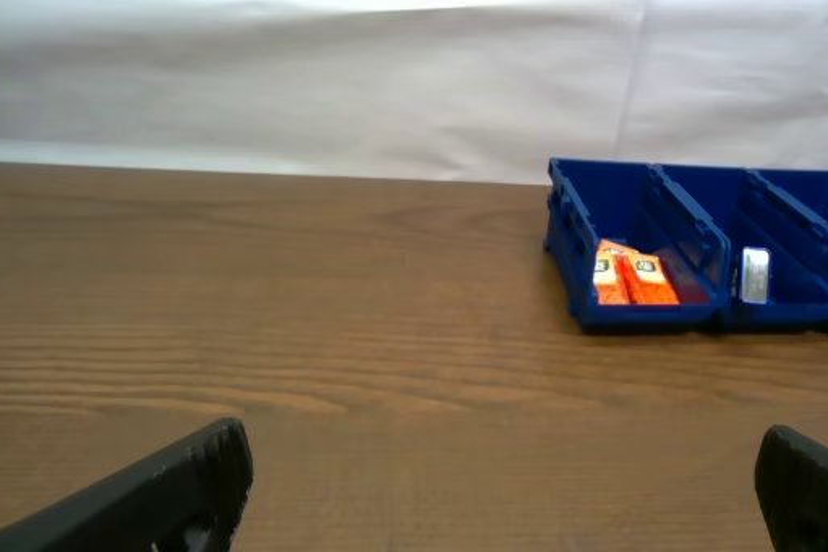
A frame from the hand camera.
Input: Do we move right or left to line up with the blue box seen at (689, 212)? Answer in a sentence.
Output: The answer is right.
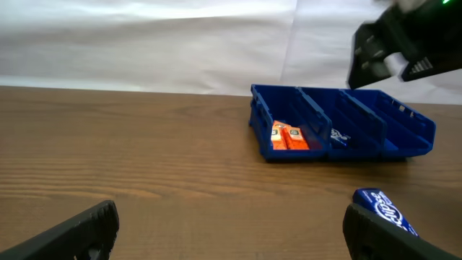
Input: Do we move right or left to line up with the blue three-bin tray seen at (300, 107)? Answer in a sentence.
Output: The answer is right.
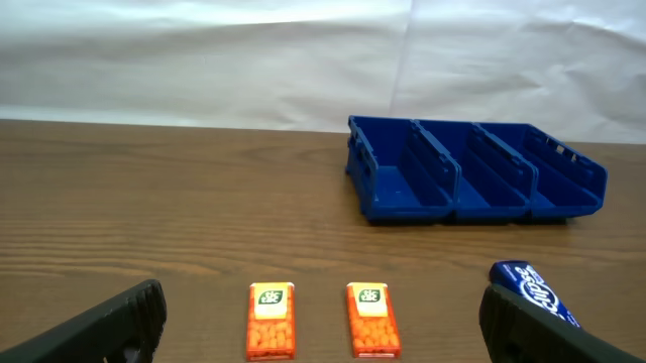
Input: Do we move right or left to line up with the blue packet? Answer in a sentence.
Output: The answer is right.
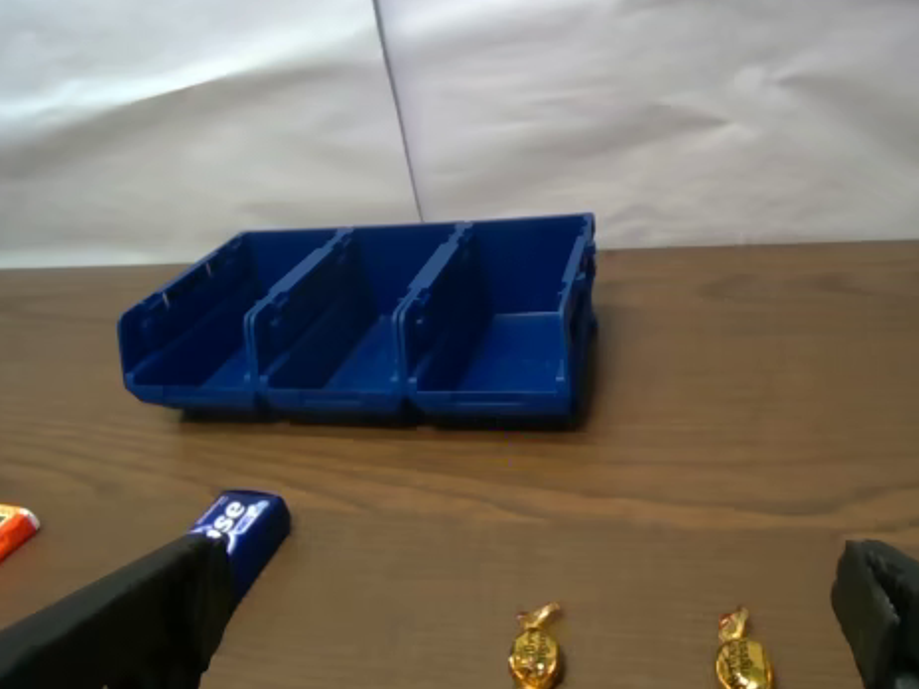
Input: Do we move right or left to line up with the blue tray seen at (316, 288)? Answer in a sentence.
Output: The answer is left.
